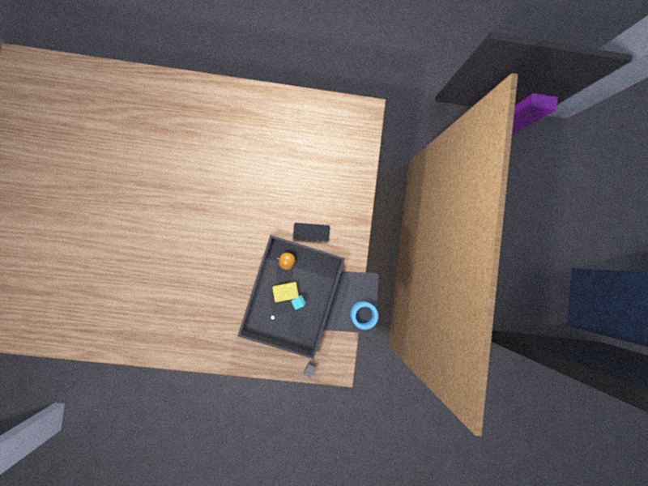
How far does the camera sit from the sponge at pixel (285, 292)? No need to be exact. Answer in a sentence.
It's roughly 5 ft from the lens.
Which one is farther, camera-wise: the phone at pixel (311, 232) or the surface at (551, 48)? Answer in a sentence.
That's the surface at (551, 48).
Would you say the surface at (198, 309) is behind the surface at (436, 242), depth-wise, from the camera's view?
No.
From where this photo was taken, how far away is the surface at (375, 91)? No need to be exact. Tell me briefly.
Maybe 8 ft.
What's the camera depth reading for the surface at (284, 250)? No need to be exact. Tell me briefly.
5 ft from the camera.
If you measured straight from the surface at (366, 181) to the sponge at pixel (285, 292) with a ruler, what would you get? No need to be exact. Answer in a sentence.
They're about 2 ft apart.
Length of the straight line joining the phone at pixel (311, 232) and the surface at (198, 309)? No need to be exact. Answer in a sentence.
I get 2 ft.
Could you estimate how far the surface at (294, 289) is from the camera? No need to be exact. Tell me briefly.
Maybe 5 ft.
